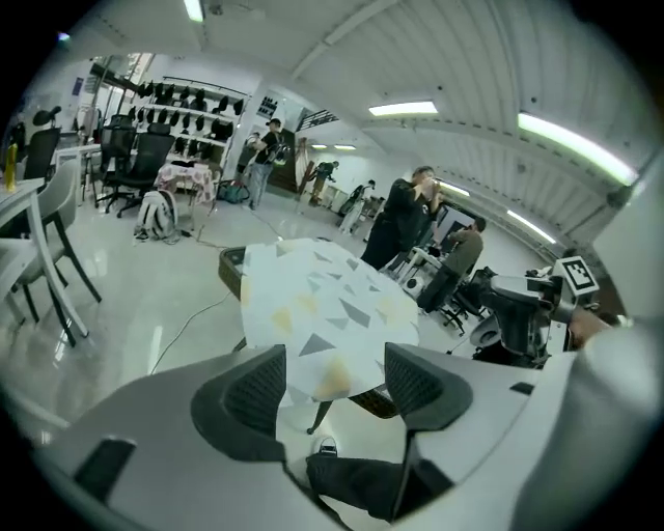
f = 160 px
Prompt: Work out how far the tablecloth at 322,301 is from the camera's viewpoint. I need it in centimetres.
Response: 43.2 cm.

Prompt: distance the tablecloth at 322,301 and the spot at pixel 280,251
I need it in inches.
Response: 10.0 in.

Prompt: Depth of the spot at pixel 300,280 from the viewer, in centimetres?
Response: 46.8 cm.

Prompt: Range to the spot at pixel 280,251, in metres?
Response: 0.552 m.

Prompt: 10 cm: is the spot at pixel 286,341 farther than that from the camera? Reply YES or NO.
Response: YES.

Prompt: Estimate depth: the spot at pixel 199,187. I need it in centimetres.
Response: 124.0 cm.

